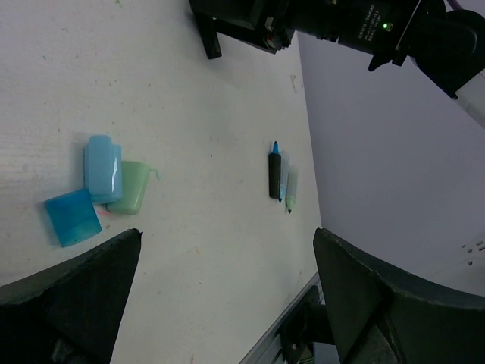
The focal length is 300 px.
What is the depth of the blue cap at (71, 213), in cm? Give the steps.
True size ≈ 3.0 cm
Edges: (65, 194), (81, 240)
Size in the image = √((81 − 65)² + (240 − 194)²) = 49 px
Depth = focal length × true size ÷ size in the image = 300 × 3.0 ÷ 49 = 18.4 cm
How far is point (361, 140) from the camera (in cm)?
74.2
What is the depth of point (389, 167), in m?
0.717
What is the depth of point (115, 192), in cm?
20.0
